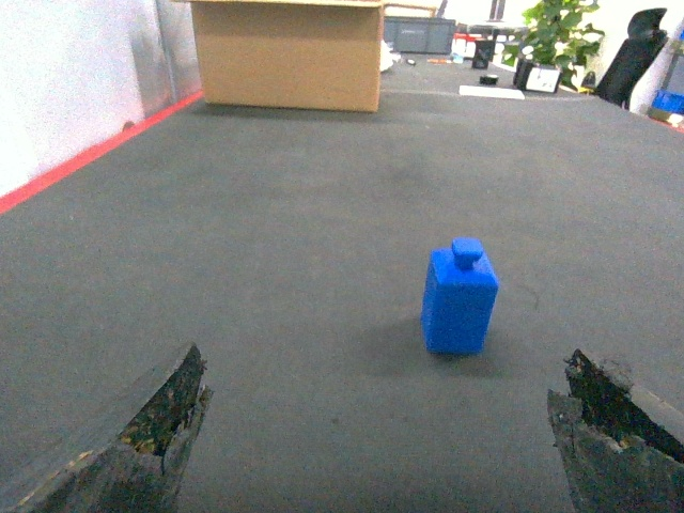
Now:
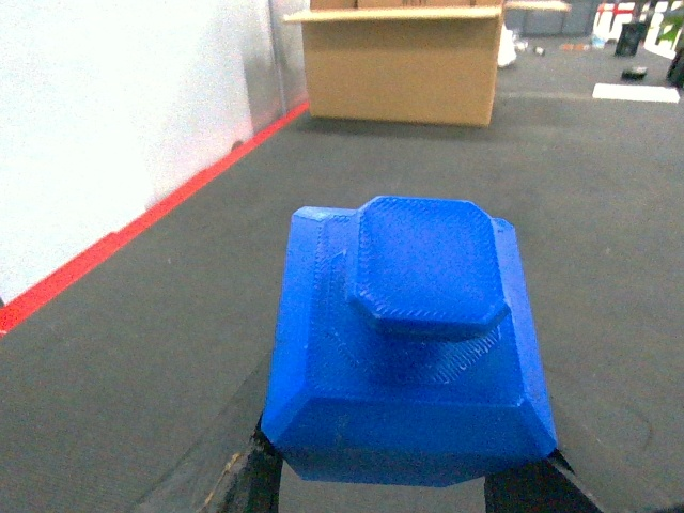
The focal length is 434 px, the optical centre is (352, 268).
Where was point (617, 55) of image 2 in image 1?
[473, 68]
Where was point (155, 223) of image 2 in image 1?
[47, 189]
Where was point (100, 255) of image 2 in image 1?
out of view
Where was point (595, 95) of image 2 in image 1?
[461, 93]
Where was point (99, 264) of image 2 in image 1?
out of view
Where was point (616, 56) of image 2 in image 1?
[472, 68]
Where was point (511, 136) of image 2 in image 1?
[397, 119]
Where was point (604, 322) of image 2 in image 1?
[494, 236]
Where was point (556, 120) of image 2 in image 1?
[433, 108]
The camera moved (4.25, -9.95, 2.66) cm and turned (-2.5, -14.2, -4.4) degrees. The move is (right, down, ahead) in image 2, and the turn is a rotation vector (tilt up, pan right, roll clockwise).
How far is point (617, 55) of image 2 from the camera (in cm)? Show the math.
In image 1: (473, 68)
Lens distortion: small
Corrected for the turn = (473, 68) rotated by (2.5, 14.2, 4.4) degrees = (624, 35)
Disparity in y = 35 - 55 = -20 px
Pixels from centre = 35 - 268 = -233 px
Depth = (focal length · move down - pixels from centre · move ahead) / disparity = (434 · (-9.95) - (-233) · 2.66) / (-20) = (-4318.3 - (-619.78)) / (-20) = -3698.52 / (-20) = 184.9 cm
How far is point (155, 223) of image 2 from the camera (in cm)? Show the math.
In image 1: (47, 189)
Lens distortion: small
Corrected for the turn = (47, 189) rotated by (2.5, 14.2, 4.4) degrees = (191, 163)
Disparity in y = 163 - 223 = -60 px
Pixels from centre = 163 - 268 = -105 px
Depth = (focal length · move down - pixels from centre · move ahead) / disparity = (434 · (-9.95) - (-105) · 2.66) / (-60) = (-4318.3 - (-279.3)) / (-60) = -4039 / (-60) = 67.3 cm
